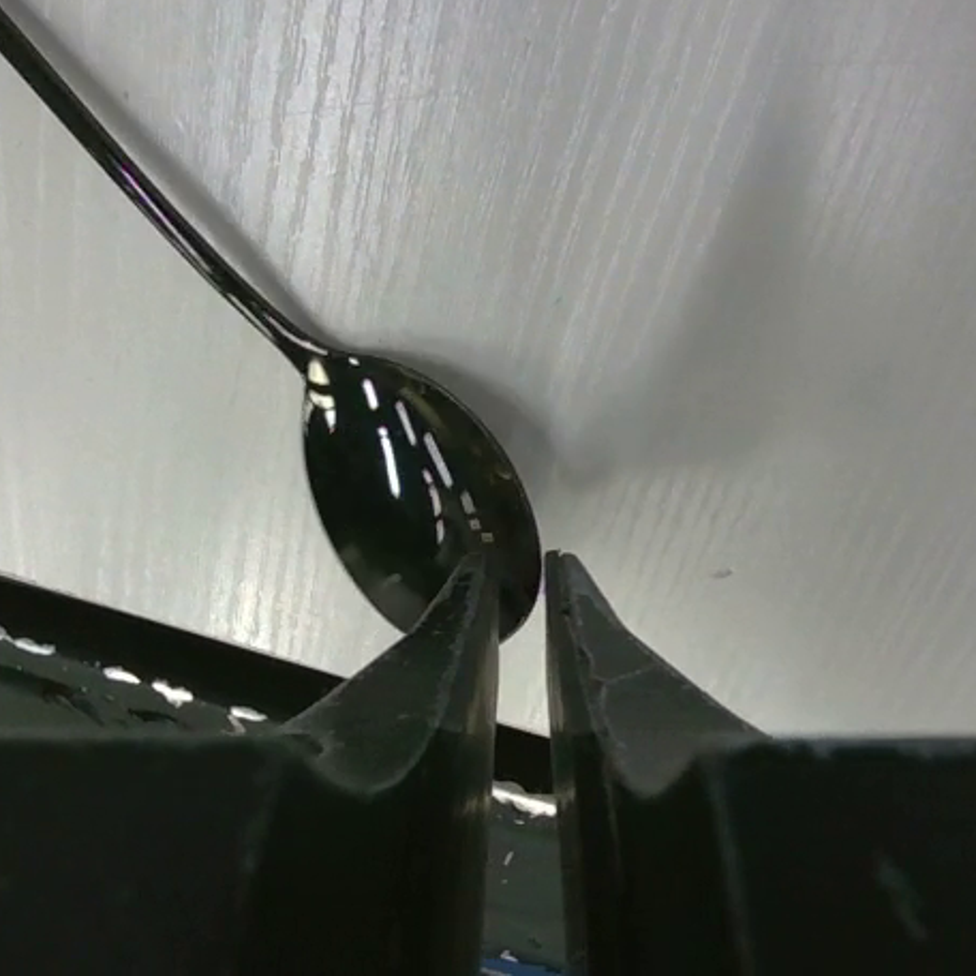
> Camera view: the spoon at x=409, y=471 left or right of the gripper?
left
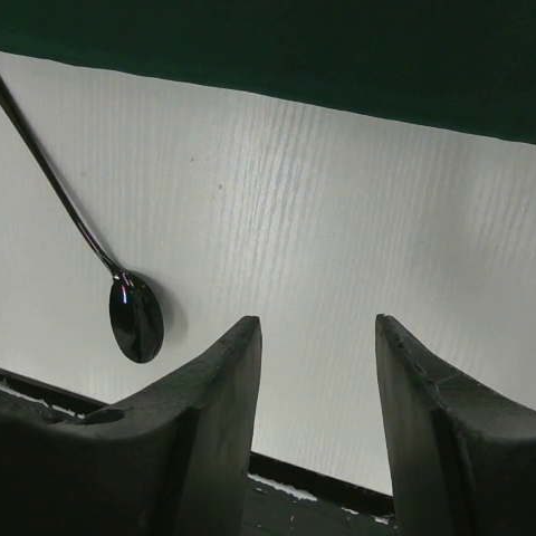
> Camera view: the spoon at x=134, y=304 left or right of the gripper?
left
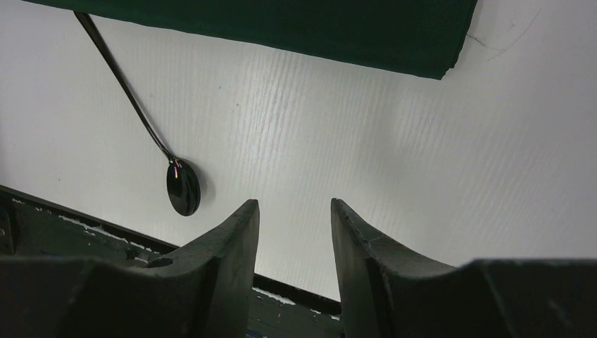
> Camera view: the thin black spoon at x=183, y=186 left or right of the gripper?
left
